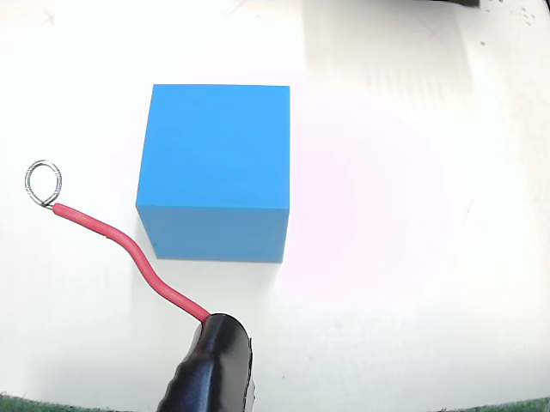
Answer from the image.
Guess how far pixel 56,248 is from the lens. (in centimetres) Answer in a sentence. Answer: In camera coordinates, pixel 56,248 has a depth of 24.7 cm.
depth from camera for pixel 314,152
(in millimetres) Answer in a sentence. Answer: In camera coordinates, pixel 314,152 has a depth of 279 mm.
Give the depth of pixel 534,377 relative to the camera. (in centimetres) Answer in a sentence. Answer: Pixel 534,377 is at a depth of 23.7 cm.
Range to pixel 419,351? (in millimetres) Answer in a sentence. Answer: The range from the camera to pixel 419,351 is 240 mm.
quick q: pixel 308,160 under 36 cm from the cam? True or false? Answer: True
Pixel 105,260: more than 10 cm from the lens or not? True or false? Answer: True
